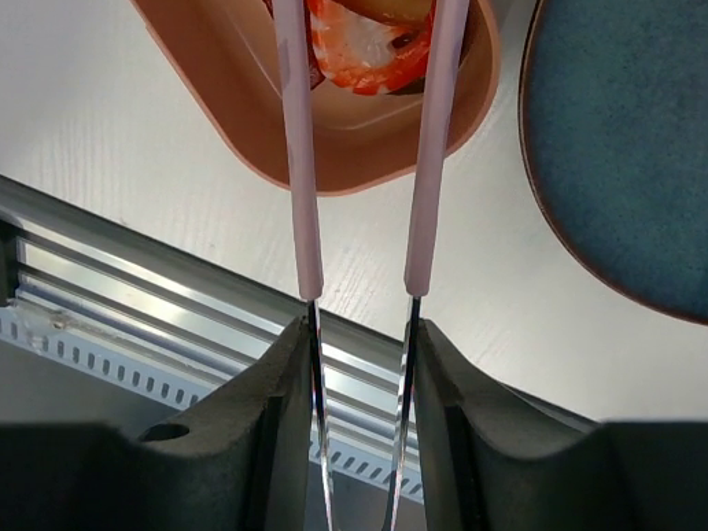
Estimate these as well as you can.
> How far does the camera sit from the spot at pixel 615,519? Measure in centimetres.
3.1 cm.
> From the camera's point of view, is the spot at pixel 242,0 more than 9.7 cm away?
Yes.
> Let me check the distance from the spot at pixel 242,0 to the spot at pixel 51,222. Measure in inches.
7.1 in.
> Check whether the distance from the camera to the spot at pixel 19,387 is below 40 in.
Yes.
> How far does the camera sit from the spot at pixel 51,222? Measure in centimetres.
30.4 cm.
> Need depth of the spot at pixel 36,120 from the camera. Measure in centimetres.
26.0 cm.
